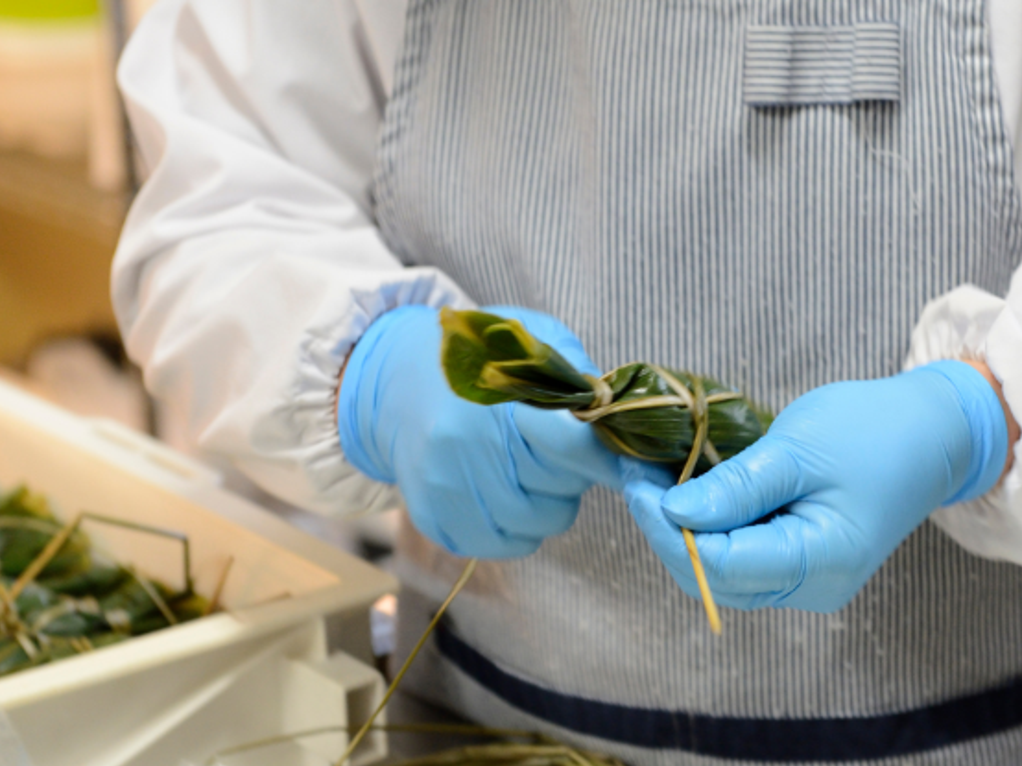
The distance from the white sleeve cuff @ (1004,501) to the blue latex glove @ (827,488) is 3.6in.
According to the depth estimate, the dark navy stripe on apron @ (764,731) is 33.8in from the camera.
